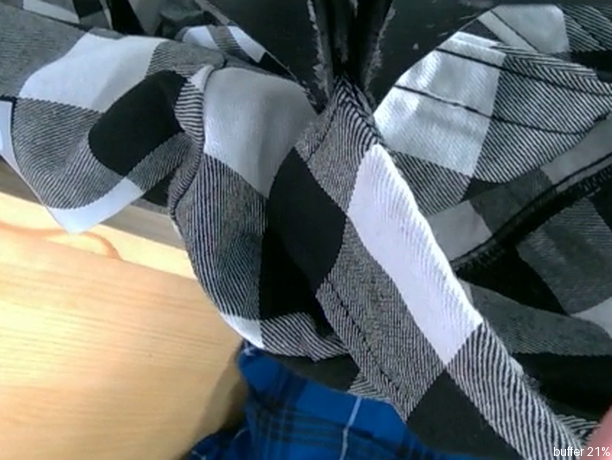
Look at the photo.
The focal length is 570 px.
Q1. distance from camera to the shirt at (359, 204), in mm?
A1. approximately 126 millimetres

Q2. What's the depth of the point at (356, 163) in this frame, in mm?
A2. approximately 123 millimetres

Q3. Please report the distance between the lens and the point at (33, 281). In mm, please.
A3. approximately 339 millimetres

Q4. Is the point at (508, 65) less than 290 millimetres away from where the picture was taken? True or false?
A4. true

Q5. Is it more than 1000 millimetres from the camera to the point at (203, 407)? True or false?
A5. false

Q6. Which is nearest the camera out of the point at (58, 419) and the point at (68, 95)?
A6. the point at (68, 95)

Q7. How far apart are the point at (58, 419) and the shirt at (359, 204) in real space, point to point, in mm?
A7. approximately 367 millimetres

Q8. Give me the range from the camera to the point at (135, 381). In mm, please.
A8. approximately 447 millimetres

